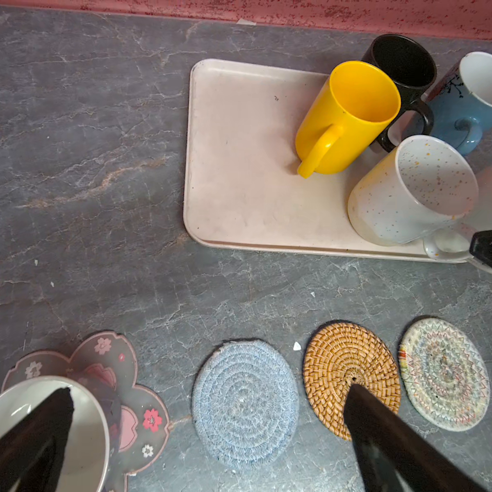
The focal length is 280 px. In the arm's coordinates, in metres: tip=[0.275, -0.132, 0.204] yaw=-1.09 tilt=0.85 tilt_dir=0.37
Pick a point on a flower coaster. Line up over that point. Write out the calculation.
Flower coaster: pixel (116, 362)
Going straight down, the gripper lands at: (181, 376)
Gap right in the image ≈ -0.063 m
Gap up in the image ≈ 0.011 m
Image right, in the arm's axes = (cos(yaw), sin(yaw)) = (cos(-1.09), sin(-1.09)) = (0.462, -0.887)
Image up, in the arm's axes = (-sin(yaw), cos(yaw)) = (0.887, 0.462)
Move = gap right × image right + gap up × image up = -0.063 × (0.462, -0.887) + 0.011 × (0.887, 0.462) = (-0.019, 0.061) m
New position = tip + move = (0.275, -0.132) + (-0.019, 0.061) = (0.256, -0.071) m
Length of the move = √((-0.019)² + 0.061²) = 0.064 m
Lined up before moving (within 0.02 m)? 0.064 ≥ 0.02, so no
